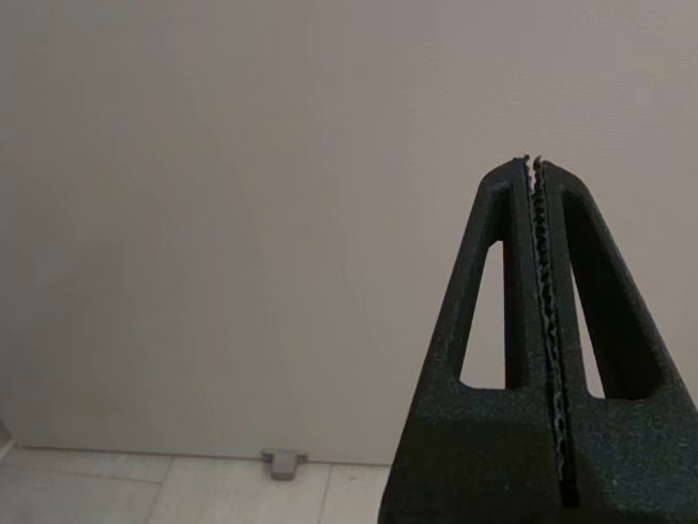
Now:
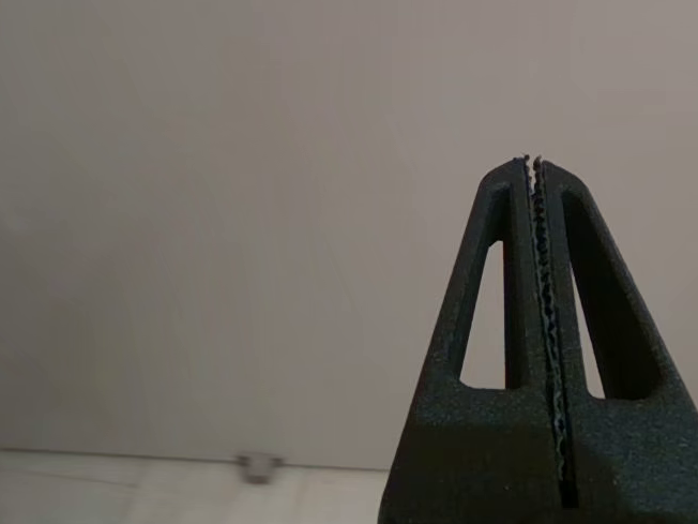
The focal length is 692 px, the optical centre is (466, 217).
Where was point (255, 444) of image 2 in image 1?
[275, 441]
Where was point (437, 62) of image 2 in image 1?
[474, 62]
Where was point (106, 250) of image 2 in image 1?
[138, 250]
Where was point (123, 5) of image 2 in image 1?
[163, 7]
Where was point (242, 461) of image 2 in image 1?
[266, 458]
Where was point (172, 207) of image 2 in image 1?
[206, 207]
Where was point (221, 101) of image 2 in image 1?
[257, 101]
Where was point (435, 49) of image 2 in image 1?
[473, 49]
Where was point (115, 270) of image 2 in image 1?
[146, 270]
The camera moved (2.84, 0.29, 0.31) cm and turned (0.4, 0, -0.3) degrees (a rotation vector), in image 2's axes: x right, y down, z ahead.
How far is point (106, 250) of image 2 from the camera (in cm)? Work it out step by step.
Match in image 1: (138, 250)
Lens distortion: small
Without the rotation = (138, 250) rotated by (-0.4, 0, 0.3) degrees = (138, 253)
Shift in x = 138 - 106 = 32 px
Pixels from centre = 138 - 466 = -328 px
Depth = (focal length · move right - pixels from centre · move ahead) / shift = (692 · 2.84 - (-328) · 0.31) / 32 = (1965.28 - (-101.68)) / 32 = 2066.96 / 32 = 64.6 cm
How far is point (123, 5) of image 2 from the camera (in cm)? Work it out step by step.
Match in image 1: (163, 7)
Lens distortion: small
Without the rotation = (163, 7) rotated by (-0.4, 0, 0.3) degrees = (165, 11)
Shift in x = 165 - 123 = 42 px
Pixels from centre = 165 - 466 = -301 px
Depth = (focal length · move right - pixels from centre · move ahead) / shift = (692 · 2.84 - (-301) · 0.31) / 42 = (1965.28 - (-93.31)) / 42 = 2058.59 / 42 = 49.0 cm
